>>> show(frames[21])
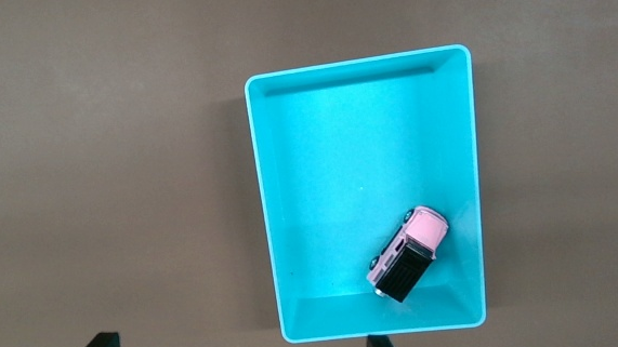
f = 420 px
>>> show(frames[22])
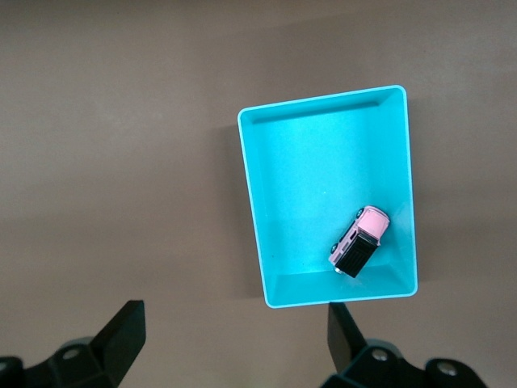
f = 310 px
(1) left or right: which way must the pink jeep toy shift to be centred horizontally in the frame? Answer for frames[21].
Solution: left
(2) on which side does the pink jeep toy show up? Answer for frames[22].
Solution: right
